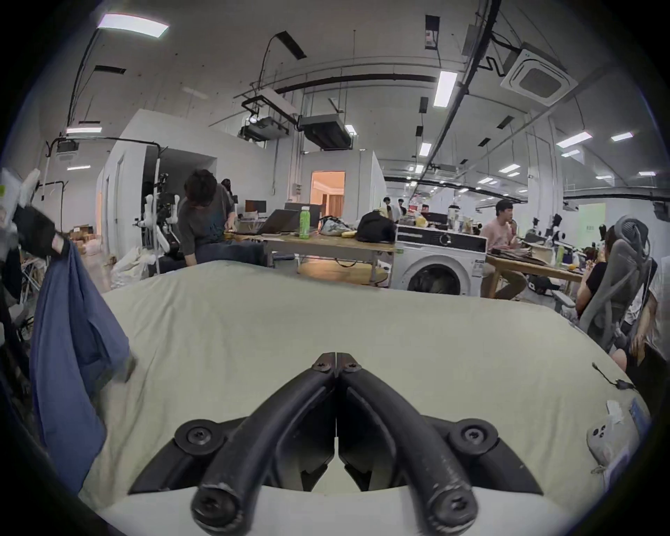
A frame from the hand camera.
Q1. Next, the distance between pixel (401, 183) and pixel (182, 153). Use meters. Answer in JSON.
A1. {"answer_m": 7.39}

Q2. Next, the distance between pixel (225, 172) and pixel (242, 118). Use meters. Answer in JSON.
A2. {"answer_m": 1.98}

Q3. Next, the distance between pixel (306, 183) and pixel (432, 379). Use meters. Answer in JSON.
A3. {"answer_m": 6.56}

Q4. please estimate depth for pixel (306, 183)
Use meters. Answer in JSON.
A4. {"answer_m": 6.05}

